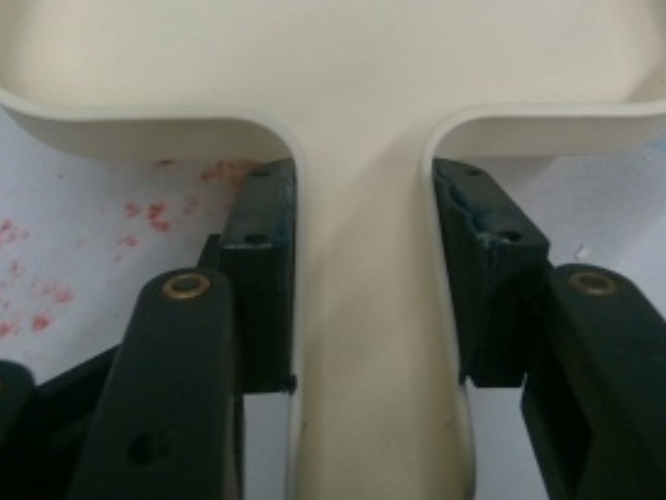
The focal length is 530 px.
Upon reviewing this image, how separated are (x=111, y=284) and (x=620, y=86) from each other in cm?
13.8

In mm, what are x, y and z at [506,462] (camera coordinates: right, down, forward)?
(47, 58, 144)

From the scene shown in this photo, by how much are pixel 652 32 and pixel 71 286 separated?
0.159 metres

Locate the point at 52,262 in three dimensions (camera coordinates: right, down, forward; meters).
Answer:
(-0.080, 0.003, 0.150)

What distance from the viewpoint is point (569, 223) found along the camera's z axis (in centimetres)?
15.3

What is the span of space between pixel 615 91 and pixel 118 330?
13.8 centimetres

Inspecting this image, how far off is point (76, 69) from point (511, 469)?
14.7cm

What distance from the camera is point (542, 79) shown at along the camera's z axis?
0.112m

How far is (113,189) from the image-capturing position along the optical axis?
0.153 m

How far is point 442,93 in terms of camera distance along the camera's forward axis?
11.1cm

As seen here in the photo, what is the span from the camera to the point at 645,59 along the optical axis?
0.114m

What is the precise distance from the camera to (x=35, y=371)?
0.480ft

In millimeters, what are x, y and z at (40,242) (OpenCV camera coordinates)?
(-84, -2, 151)

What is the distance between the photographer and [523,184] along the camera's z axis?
0.154 m

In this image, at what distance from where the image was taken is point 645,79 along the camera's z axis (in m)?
0.113

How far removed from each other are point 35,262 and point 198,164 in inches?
2.12

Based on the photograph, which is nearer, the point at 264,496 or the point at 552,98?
the point at 552,98

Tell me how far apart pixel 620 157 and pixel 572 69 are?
0.182ft

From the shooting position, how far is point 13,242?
5.95 inches
